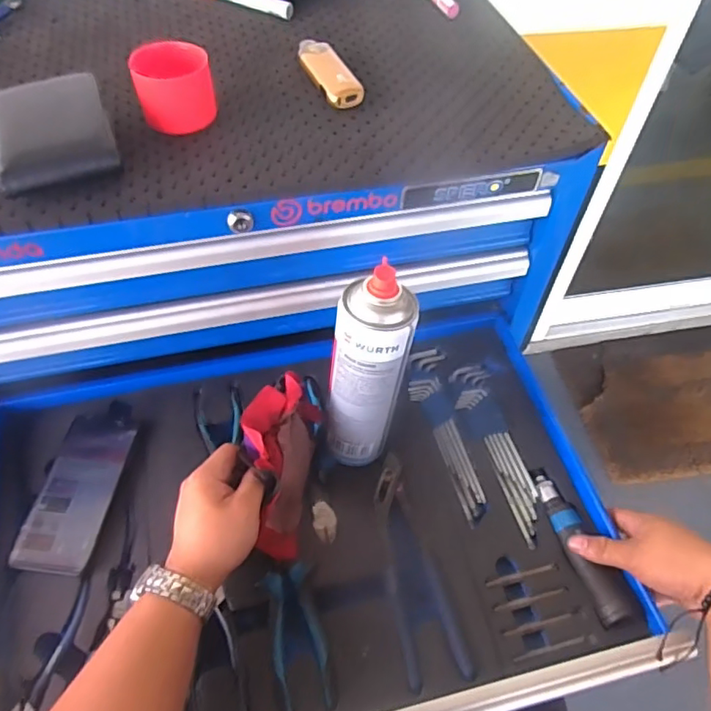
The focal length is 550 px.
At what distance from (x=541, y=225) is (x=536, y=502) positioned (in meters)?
0.291

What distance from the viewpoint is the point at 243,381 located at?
638mm

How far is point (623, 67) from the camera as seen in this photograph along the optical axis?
1.029 meters

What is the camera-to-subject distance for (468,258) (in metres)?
0.620

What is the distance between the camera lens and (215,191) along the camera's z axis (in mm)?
459

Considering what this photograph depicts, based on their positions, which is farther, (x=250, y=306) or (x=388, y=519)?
(x=250, y=306)

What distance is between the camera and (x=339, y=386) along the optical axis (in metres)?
0.493

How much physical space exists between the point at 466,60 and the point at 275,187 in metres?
0.279

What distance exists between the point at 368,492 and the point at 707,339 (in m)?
1.524

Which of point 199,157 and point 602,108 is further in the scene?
point 602,108

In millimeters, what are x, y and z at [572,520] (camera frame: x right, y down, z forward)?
(216, 167, 541)

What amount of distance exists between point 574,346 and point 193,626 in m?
1.478

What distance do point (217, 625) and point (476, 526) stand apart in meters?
0.265

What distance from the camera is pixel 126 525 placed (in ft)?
1.722

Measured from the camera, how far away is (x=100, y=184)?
17.90 inches

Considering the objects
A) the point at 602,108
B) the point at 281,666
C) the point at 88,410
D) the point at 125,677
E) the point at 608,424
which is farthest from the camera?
the point at 608,424

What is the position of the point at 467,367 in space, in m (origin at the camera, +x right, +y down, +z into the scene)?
(0.134, 0.018, 0.668)

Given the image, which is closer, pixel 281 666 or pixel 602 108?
pixel 281 666

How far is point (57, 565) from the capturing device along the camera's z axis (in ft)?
1.620

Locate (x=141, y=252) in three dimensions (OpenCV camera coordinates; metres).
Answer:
(-0.189, -0.088, 0.498)

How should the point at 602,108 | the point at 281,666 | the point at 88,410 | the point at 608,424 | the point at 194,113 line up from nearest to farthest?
the point at 281,666, the point at 194,113, the point at 88,410, the point at 602,108, the point at 608,424

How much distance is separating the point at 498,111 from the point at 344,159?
0.164 meters

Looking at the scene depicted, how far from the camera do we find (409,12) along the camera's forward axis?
66.6 centimetres
